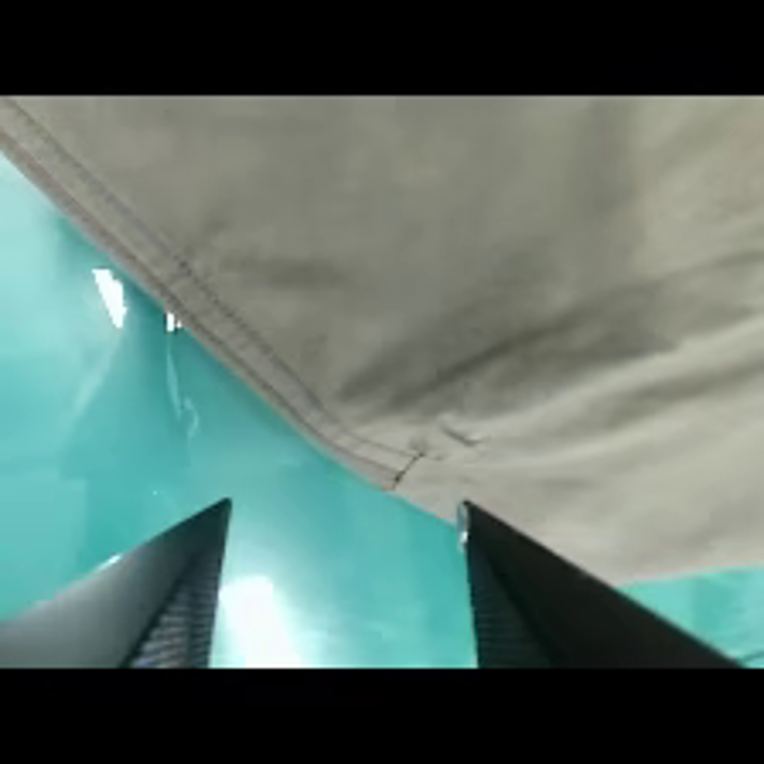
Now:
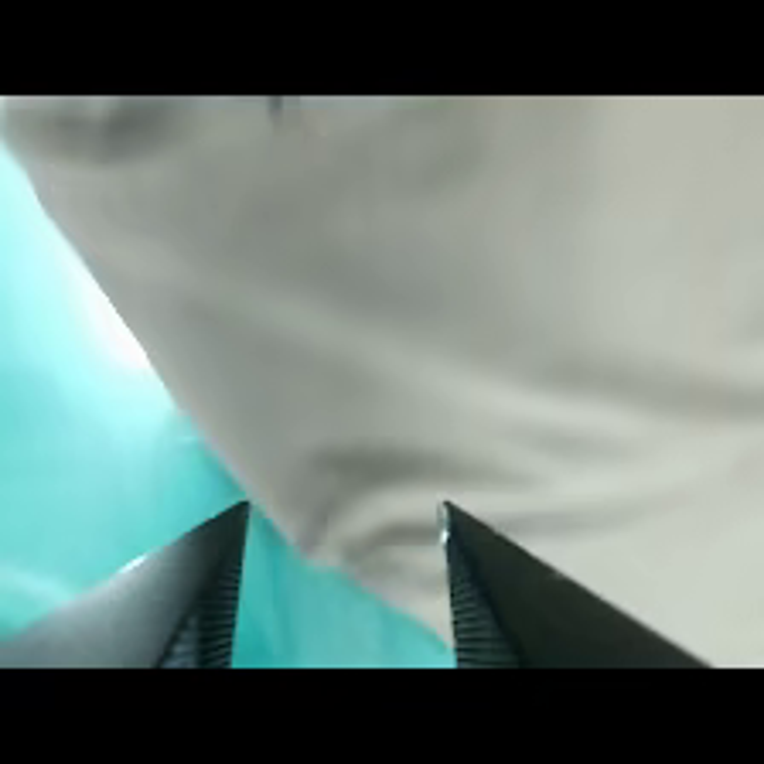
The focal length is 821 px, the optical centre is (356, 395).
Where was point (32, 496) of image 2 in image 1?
out of view
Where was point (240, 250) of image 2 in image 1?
out of view
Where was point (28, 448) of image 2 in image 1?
out of view
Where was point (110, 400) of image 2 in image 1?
out of view
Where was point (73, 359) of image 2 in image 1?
out of view
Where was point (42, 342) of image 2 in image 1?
out of view
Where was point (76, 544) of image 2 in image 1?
out of view
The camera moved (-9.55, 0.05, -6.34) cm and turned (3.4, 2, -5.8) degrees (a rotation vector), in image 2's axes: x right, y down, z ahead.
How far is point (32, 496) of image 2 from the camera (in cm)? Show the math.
Match in image 1: out of view, so can't triangulate
Depth by eye ≈ 29.1 cm
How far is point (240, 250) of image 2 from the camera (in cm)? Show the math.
Match in image 1: out of view, so can't triangulate
Depth by eye ≈ 24.9 cm
